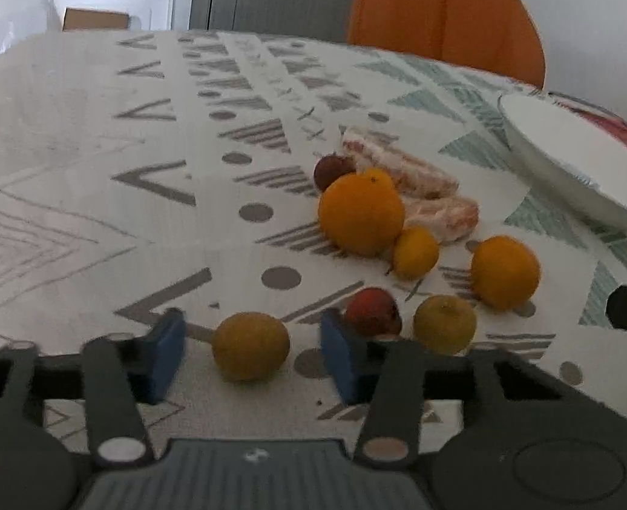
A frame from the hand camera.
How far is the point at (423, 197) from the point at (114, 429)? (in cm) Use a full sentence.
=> From the point at (423, 197) to the point at (114, 429) it is 24.9 cm.
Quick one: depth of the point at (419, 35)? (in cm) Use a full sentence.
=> The camera is separated from the point at (419, 35) by 76.2 cm.
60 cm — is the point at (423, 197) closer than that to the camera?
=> yes
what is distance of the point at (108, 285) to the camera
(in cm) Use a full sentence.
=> The point at (108, 285) lies at roughly 17.4 cm from the camera.
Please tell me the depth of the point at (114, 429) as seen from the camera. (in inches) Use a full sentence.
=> The point at (114, 429) has a depth from the camera of 2.5 in.
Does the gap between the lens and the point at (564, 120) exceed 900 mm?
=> no
